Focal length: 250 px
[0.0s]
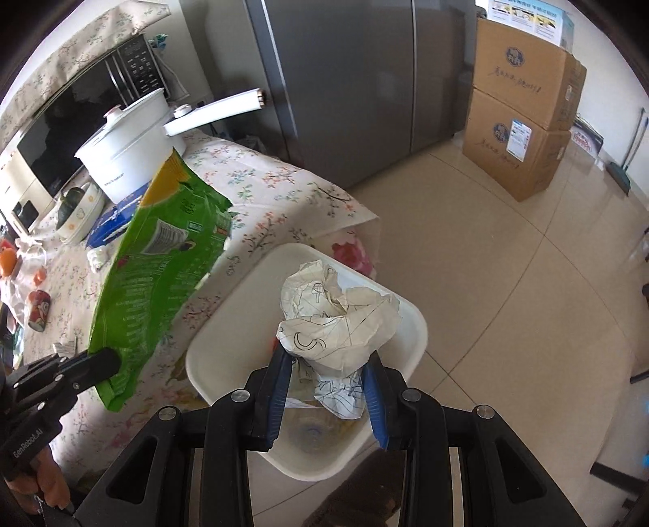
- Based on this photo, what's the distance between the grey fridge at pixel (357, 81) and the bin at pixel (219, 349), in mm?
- Best guess: 605 mm.
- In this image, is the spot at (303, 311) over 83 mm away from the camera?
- Yep
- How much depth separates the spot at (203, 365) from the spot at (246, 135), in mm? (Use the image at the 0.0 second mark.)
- The spot at (246, 135) is farther by 396 mm.
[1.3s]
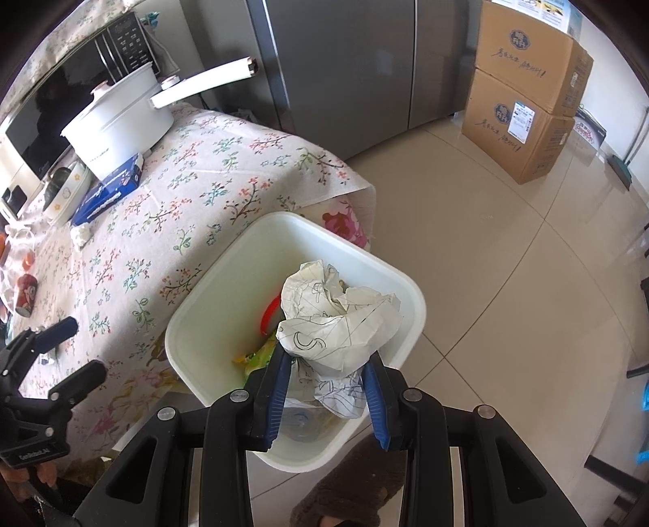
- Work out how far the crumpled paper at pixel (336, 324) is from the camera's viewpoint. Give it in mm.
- It's 111 mm away.
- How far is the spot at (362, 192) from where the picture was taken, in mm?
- It's about 346 mm away.
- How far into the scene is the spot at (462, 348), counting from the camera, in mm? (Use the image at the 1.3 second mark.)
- Maybe 449 mm.
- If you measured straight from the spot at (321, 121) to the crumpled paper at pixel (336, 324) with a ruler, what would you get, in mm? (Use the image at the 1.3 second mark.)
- My estimate is 534 mm.
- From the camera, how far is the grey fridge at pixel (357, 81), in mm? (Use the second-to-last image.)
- About 428 mm.
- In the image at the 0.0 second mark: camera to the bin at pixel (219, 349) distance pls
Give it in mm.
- Somewhere near 309 mm.
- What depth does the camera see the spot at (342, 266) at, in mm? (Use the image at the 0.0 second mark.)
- It's 296 mm away.
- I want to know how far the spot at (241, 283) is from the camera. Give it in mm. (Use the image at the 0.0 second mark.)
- About 290 mm from the camera.
